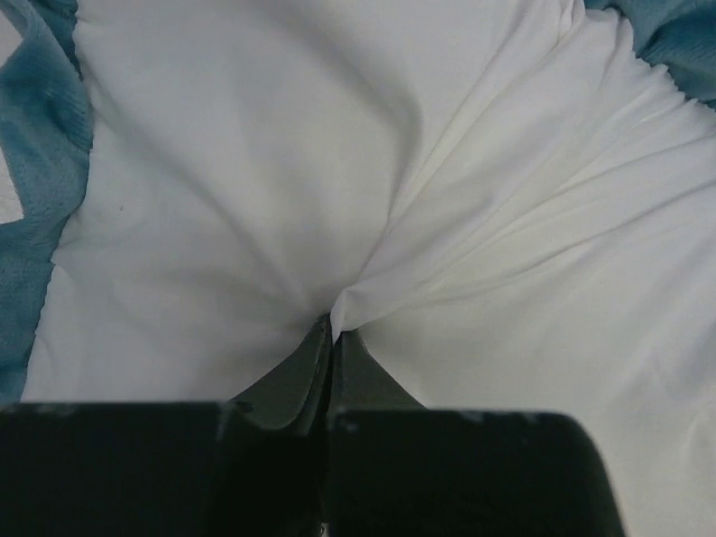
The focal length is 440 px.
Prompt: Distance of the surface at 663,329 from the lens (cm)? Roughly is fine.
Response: 17cm

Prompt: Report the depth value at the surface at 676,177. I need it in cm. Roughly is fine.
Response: 18cm

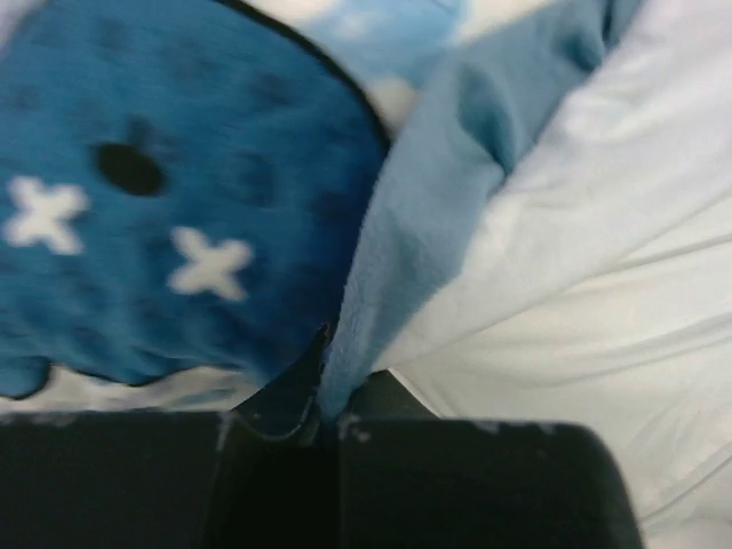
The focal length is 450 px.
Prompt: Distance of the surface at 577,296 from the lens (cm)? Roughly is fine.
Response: 15cm

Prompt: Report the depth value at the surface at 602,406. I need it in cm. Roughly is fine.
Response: 17cm

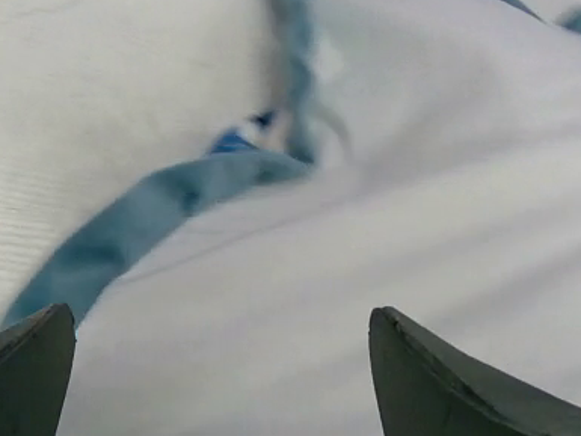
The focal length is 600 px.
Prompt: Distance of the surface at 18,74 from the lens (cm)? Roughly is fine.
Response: 32cm

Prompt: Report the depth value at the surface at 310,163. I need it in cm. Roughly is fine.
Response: 33cm

